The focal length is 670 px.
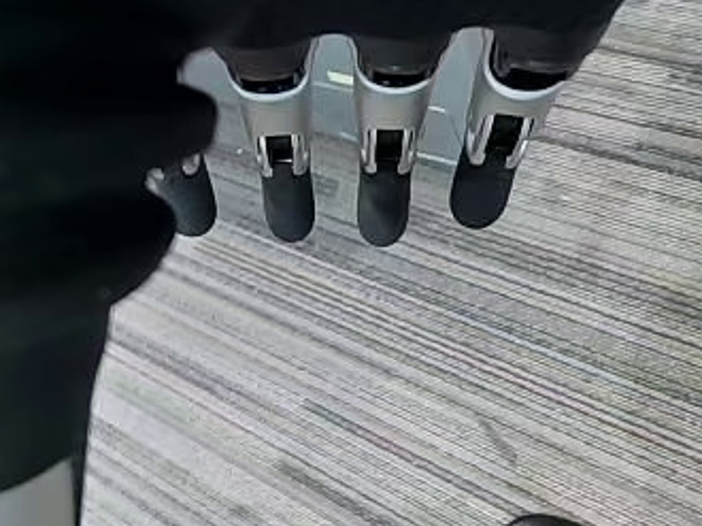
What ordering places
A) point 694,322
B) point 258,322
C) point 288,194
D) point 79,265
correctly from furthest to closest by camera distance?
1. point 258,322
2. point 694,322
3. point 288,194
4. point 79,265

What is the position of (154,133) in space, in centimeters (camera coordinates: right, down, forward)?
(-2.0, -1.3, 7.0)

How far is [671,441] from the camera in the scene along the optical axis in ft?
1.759

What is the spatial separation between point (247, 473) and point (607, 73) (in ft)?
1.674

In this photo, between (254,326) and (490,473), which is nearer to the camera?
(490,473)

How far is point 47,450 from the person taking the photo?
0.228 ft

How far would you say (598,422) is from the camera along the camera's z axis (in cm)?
55.6

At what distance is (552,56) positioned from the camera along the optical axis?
126mm

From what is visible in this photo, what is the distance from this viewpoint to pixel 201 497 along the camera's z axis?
25.60 inches

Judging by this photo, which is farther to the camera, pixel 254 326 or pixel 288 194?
pixel 254 326

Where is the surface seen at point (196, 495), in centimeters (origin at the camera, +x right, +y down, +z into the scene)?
(-16.2, 23.9, 65.3)

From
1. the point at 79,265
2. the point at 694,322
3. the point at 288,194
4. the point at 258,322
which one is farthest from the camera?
the point at 258,322

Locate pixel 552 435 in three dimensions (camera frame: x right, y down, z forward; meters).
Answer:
(0.173, 0.149, 0.564)

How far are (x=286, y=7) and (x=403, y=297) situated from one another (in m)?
0.564

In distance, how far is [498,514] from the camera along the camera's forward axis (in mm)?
554

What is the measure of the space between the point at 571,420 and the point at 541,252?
15.5cm

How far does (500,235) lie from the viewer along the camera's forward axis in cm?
64.1

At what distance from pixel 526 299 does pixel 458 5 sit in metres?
0.533

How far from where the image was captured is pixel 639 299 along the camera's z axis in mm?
582

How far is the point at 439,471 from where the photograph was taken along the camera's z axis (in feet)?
1.908

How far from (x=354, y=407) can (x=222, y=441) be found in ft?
0.488

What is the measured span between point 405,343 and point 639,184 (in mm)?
247

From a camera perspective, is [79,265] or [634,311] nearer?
[79,265]
